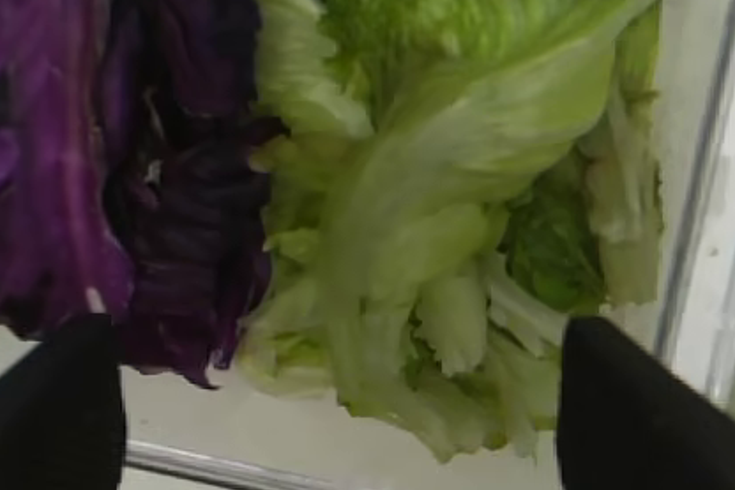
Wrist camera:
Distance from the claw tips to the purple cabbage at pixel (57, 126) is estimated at 10.6 cm.
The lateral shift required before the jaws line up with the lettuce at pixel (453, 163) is 2.3 cm to the right.
